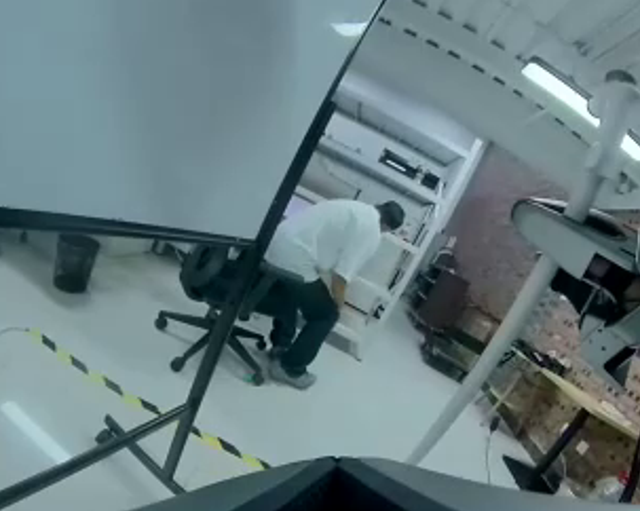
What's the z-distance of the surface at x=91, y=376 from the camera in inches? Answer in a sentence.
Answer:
The distance from the camera to the surface at x=91, y=376 comes out to 42.5 inches.
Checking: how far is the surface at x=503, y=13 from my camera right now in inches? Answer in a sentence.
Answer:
From the viewpoint of this photo, the surface at x=503, y=13 is 76.1 inches away.
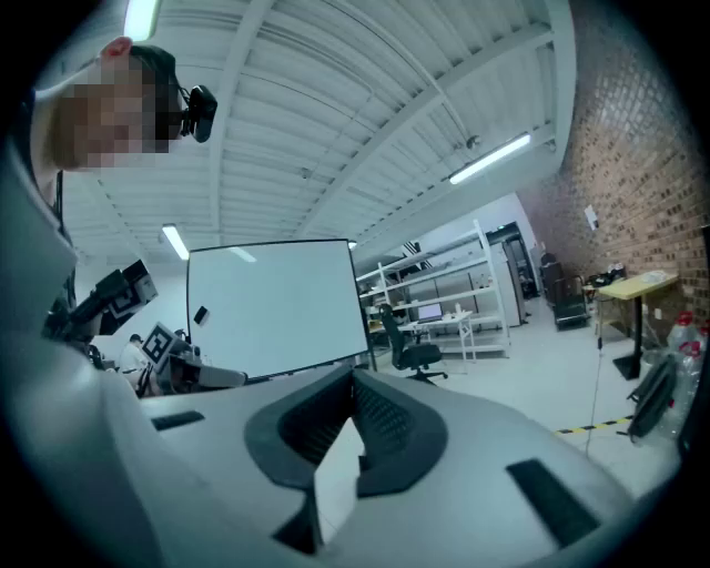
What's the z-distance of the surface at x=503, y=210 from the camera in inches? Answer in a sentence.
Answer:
The distance from the camera to the surface at x=503, y=210 comes out to 172.9 inches.
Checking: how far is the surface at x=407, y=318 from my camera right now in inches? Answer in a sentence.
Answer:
From the viewpoint of this photo, the surface at x=407, y=318 is 140.1 inches away.
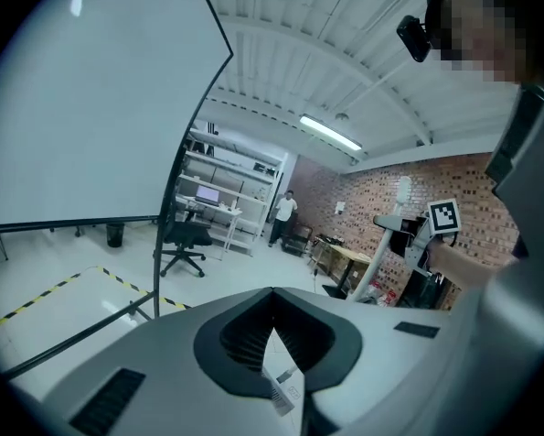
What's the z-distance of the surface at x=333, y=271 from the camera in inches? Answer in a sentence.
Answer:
The distance from the camera to the surface at x=333, y=271 comes out to 108.5 inches.
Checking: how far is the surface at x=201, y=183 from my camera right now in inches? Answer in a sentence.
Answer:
From the viewpoint of this photo, the surface at x=201, y=183 is 86.9 inches away.
